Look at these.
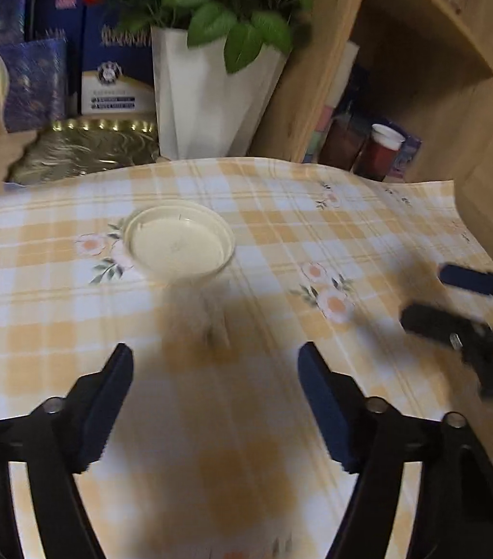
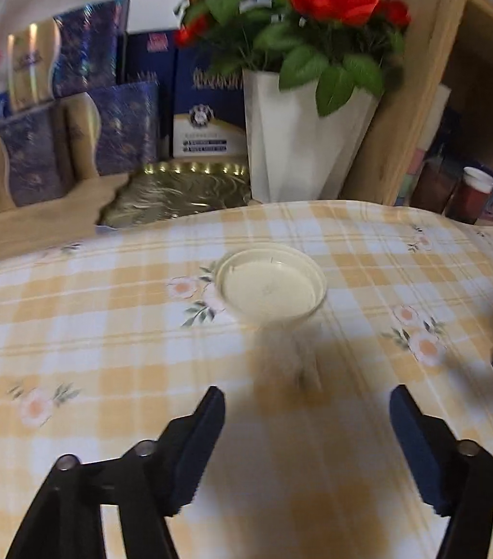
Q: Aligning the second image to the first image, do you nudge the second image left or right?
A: left
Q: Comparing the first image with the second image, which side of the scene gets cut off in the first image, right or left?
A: left
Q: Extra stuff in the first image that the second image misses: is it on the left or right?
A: right
